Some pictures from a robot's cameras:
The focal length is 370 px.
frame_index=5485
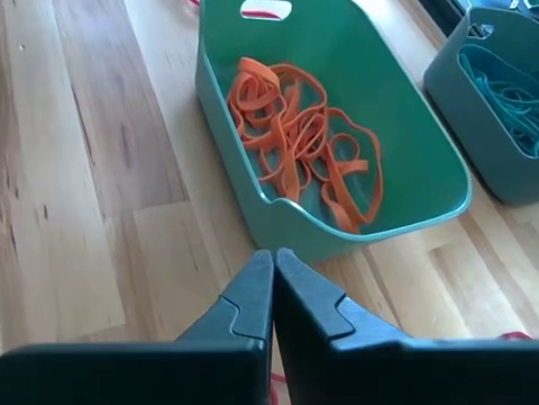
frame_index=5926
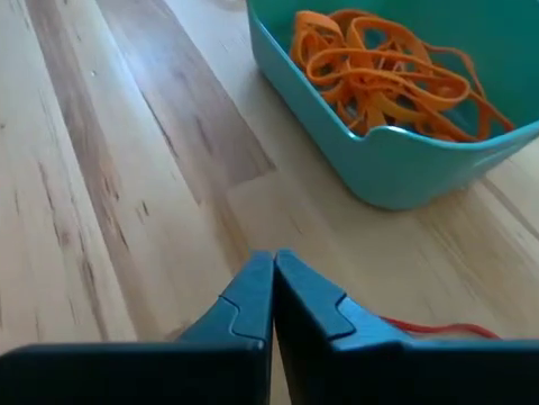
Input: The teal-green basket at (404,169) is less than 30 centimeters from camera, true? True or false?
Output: true
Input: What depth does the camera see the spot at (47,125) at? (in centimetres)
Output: 18.4 centimeters
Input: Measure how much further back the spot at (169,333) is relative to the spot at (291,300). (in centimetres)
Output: 5.9 centimeters
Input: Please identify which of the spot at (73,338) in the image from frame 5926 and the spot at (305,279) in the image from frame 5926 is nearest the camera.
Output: the spot at (305,279) in the image from frame 5926
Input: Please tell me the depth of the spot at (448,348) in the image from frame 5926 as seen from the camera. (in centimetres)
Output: 3.6 centimeters
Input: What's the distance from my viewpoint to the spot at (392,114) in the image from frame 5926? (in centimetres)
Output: 18.4 centimeters
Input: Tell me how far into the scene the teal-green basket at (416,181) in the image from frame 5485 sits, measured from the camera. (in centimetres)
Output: 20.0 centimeters
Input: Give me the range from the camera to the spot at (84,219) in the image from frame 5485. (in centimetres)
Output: 15.8 centimeters
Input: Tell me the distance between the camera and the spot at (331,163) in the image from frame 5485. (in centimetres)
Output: 21.5 centimeters
